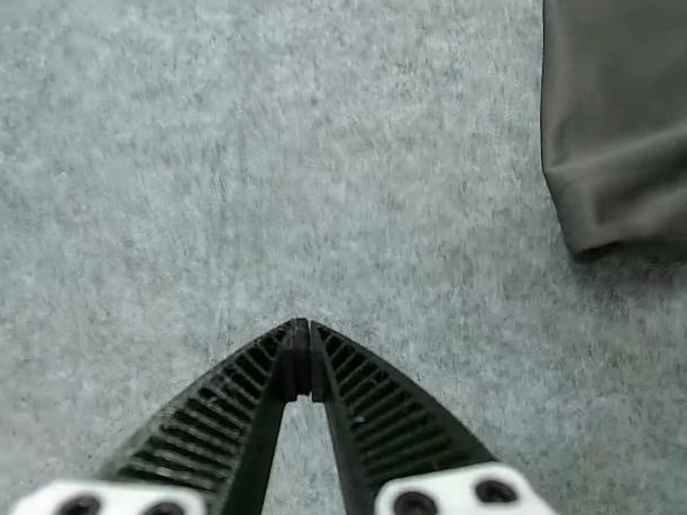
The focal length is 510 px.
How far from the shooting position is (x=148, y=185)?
280mm

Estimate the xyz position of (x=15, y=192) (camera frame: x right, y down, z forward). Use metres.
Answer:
(-0.188, -0.037, 0.288)

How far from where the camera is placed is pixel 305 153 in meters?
0.273

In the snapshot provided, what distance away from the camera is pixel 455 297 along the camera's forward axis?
0.832ft

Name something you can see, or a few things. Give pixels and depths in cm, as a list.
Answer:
- dark shirt (623,110): 25.7 cm

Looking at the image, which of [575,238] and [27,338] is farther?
[27,338]

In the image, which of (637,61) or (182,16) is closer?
(637,61)

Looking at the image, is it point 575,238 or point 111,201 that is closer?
point 575,238

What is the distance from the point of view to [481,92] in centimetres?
26.8

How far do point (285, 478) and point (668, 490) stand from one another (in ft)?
0.568

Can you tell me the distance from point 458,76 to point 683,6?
118mm

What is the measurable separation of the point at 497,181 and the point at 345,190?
77 millimetres

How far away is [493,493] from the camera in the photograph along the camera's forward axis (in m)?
0.078

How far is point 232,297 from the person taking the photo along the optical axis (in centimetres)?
26.5

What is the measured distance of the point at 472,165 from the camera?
26.3cm

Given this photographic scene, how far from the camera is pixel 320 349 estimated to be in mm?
120

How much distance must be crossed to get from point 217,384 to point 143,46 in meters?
0.258

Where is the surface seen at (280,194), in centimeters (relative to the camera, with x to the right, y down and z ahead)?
(-3.4, -3.4, 27.1)
